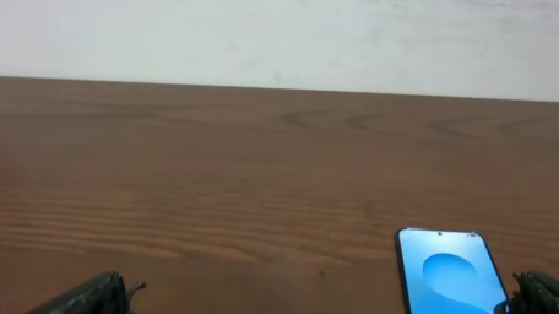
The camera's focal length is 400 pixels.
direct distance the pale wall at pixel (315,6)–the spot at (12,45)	446 mm
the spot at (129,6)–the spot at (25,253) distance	367 mm
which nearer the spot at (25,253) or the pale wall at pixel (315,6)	the spot at (25,253)
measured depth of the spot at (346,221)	357 mm
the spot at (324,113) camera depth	540 mm
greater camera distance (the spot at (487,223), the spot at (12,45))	the spot at (12,45)
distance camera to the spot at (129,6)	567 mm
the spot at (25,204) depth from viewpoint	385 mm
